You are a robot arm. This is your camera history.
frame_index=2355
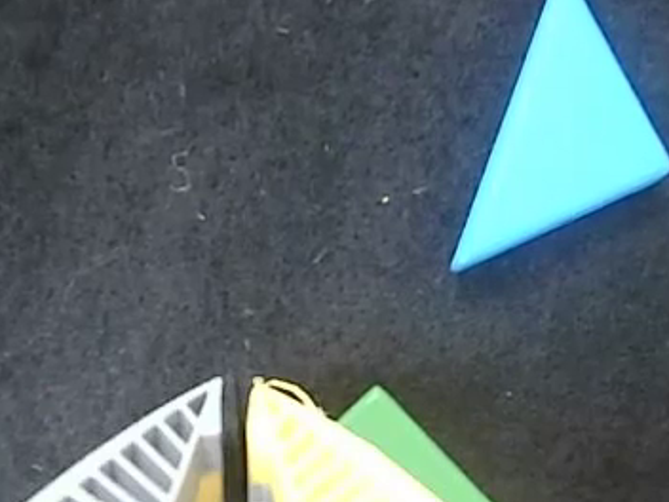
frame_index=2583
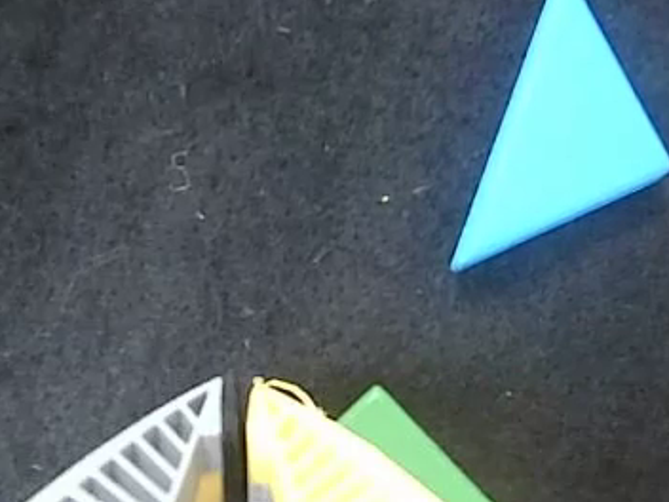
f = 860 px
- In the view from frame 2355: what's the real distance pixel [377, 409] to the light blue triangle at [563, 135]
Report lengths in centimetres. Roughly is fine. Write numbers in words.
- five centimetres
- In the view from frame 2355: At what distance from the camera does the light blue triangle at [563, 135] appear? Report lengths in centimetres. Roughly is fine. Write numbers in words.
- thirteen centimetres
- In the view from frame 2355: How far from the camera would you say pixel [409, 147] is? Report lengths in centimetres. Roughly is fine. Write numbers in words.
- fourteen centimetres
